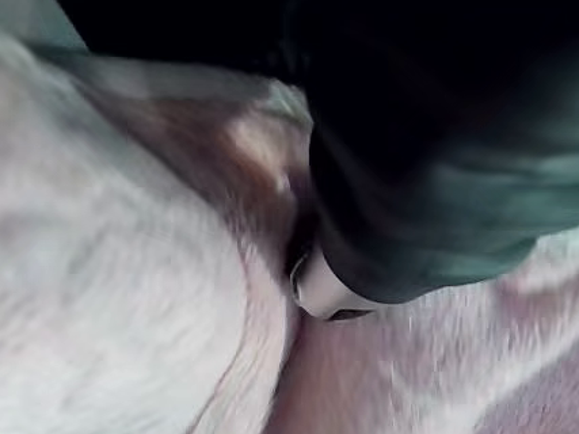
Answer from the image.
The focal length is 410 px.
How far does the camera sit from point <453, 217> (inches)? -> 2.9
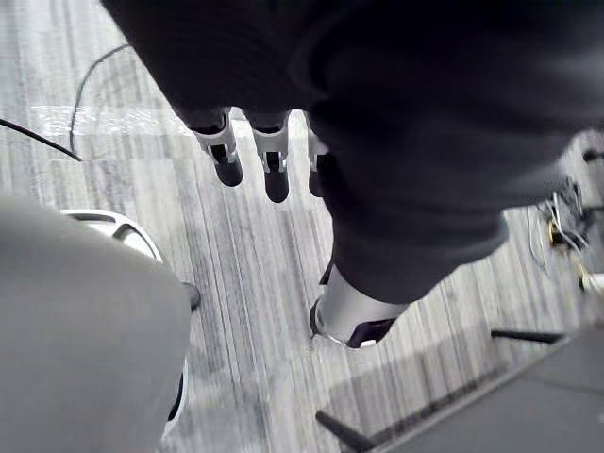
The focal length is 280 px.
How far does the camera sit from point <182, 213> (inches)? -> 23.1
